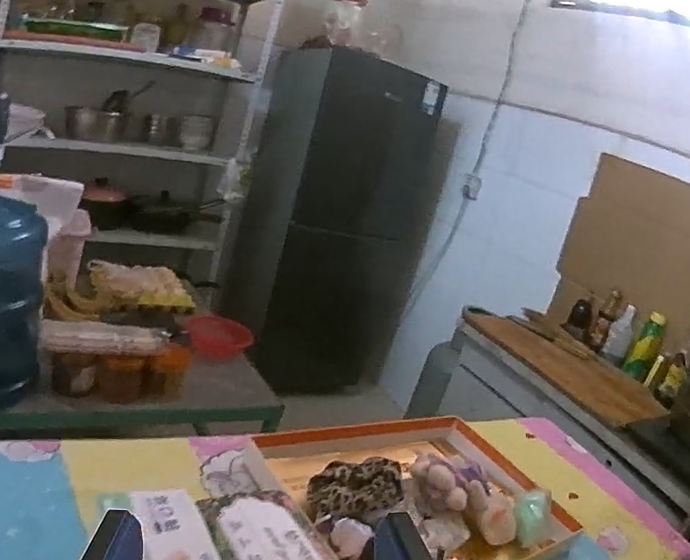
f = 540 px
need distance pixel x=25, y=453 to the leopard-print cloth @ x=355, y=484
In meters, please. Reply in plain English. Taking depth into account, pixel x=25, y=453 and the leopard-print cloth @ x=355, y=484 are 0.30 m apart.
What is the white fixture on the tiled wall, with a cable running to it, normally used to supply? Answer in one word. Electricity
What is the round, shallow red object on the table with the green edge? A plastic basin or bowl
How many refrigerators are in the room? There is one refrigerator.
